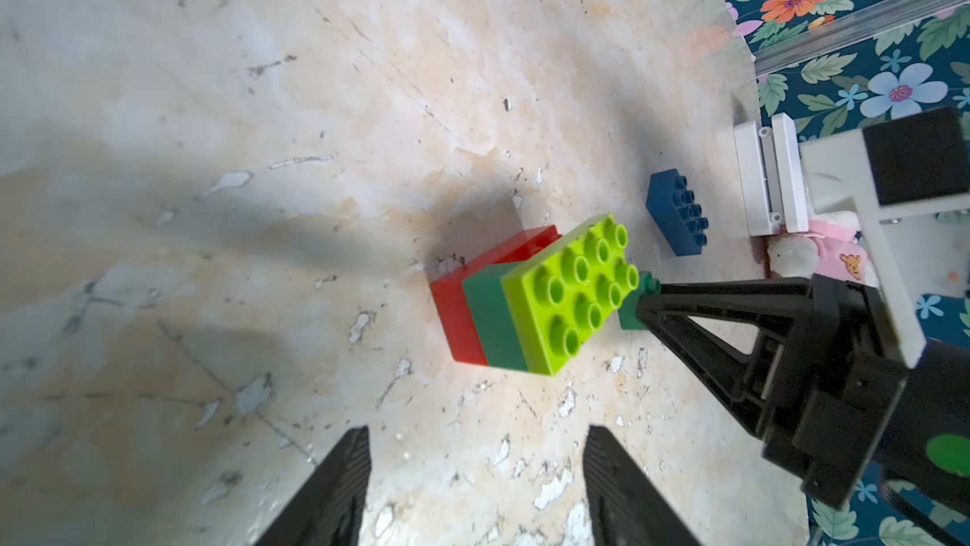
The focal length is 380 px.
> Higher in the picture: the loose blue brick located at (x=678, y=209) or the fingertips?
The loose blue brick located at (x=678, y=209)
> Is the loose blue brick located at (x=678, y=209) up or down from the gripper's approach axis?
Down
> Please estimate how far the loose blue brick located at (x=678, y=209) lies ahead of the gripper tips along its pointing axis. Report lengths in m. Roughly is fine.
0.20 m
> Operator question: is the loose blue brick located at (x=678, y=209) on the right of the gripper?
Yes
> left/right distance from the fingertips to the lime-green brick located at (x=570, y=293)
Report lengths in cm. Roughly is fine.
3 cm to the right
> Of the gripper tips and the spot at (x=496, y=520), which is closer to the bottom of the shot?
The spot at (x=496, y=520)
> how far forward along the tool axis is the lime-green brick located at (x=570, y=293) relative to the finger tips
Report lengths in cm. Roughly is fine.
4 cm
